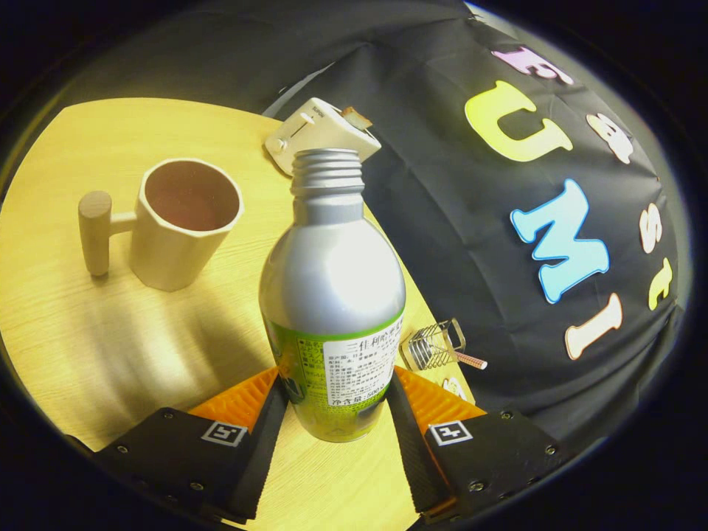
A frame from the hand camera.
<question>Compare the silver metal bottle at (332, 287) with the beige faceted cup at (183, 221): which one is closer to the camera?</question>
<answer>silver metal bottle</answer>
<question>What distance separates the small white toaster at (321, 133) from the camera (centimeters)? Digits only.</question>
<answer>37.3</answer>
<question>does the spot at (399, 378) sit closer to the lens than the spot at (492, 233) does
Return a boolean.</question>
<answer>true</answer>
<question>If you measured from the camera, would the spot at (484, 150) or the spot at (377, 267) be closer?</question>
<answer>spot at (377, 267)</answer>
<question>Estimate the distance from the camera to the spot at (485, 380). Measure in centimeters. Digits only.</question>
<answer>61.6</answer>
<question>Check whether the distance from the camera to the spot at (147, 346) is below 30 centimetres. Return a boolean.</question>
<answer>true</answer>
